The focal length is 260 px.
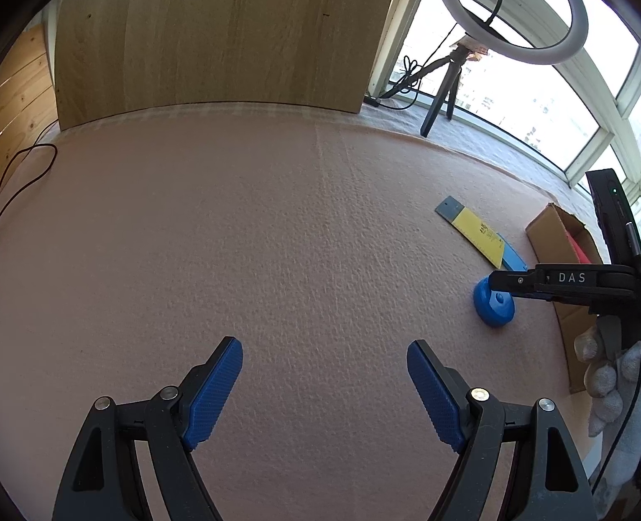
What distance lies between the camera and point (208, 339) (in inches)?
5.77

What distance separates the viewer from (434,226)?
0.24m

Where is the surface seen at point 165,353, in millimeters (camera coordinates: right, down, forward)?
(-99, 58, 134)

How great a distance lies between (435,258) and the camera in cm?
22.2

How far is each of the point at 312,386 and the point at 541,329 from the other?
0.27 m

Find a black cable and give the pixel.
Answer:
(19, 169)

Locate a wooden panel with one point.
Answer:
[215,47]

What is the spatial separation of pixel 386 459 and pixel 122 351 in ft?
0.61

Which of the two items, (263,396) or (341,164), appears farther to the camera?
(341,164)

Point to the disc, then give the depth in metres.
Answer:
(495, 309), 0.188 metres

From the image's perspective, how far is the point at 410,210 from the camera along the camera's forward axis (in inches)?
9.84

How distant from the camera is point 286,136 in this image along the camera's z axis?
0.915 ft

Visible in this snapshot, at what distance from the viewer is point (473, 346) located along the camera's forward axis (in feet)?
0.59

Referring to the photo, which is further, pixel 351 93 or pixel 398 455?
pixel 351 93

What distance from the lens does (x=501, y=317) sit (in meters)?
0.18

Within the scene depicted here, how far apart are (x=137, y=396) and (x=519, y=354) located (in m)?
0.32

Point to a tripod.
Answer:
[457,57]

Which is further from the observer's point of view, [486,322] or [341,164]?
[341,164]

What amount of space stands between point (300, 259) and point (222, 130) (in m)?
0.20

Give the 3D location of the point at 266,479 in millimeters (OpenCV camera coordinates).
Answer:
(-32, 127, 107)

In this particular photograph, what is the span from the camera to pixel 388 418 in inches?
5.53
